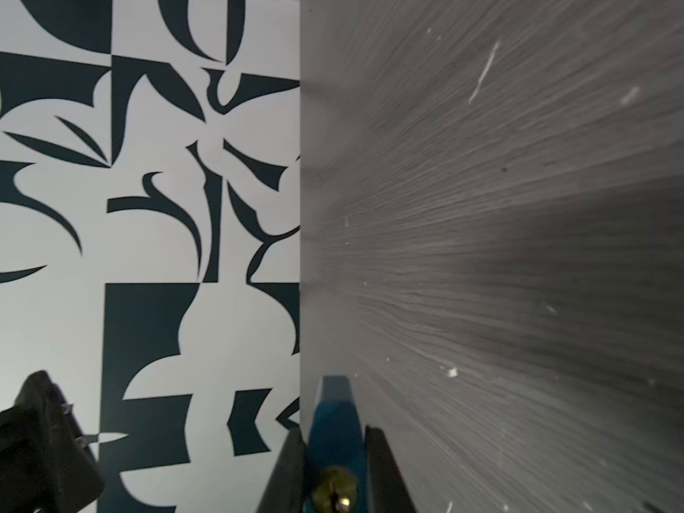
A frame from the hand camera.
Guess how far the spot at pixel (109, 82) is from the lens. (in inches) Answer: 21.2 inches
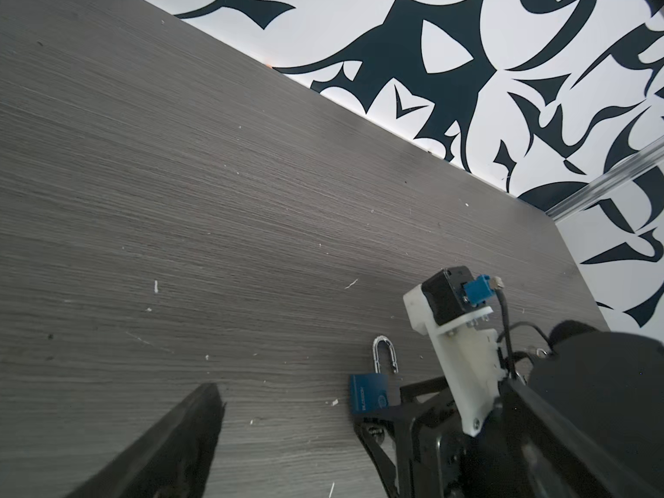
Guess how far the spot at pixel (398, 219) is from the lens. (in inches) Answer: 17.3 inches
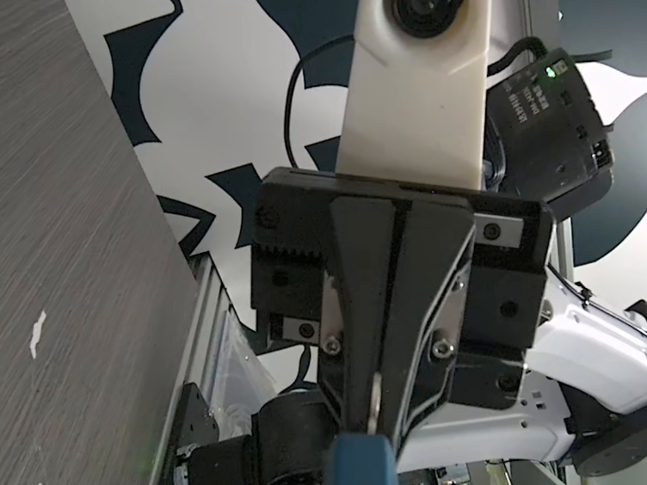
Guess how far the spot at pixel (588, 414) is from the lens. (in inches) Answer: 17.4 inches
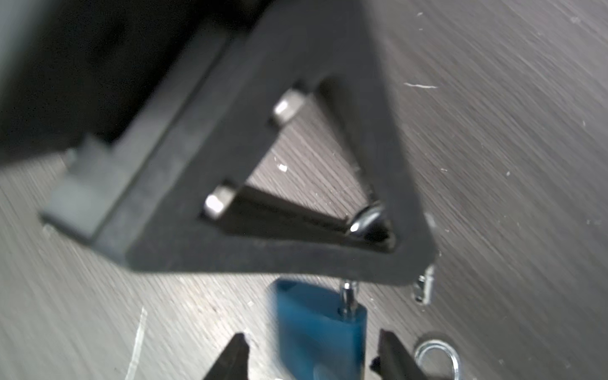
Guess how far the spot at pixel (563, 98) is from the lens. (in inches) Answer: 7.6 inches
